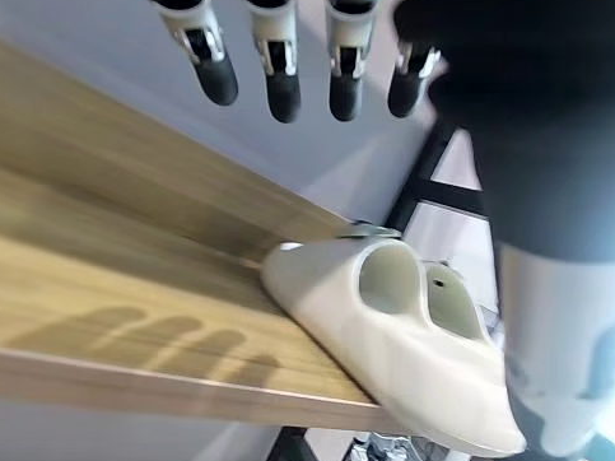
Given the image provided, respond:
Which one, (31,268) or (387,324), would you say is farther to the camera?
(387,324)

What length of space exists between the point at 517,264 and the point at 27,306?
0.422 feet

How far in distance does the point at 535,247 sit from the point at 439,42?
0.04 metres

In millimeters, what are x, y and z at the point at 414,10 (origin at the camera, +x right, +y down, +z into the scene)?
(18, -36, 62)

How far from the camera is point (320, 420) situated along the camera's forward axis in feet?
0.53

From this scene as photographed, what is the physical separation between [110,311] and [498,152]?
0.422 feet

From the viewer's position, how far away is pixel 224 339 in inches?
6.26

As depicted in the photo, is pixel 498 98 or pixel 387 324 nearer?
pixel 498 98

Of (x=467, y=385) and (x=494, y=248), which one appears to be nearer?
(x=494, y=248)

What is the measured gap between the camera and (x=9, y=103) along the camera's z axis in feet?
0.56

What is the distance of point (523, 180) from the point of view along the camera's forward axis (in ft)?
0.20

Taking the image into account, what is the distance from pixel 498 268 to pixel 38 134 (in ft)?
0.66

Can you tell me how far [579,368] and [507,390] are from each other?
0.074ft

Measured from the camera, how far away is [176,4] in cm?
10.9

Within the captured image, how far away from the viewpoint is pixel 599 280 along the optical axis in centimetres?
6.3

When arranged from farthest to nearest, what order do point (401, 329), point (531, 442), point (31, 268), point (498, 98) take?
point (401, 329)
point (31, 268)
point (531, 442)
point (498, 98)

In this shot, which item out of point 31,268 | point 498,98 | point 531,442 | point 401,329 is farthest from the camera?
point 401,329

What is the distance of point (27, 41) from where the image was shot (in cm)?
22.5

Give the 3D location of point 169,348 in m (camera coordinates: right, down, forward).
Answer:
(-0.047, 0.040, 0.132)

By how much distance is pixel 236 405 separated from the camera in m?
0.13

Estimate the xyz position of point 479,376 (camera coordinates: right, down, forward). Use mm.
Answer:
(87, 74, 185)

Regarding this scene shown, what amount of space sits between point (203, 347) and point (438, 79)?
123 millimetres

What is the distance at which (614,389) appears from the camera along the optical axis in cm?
7.6
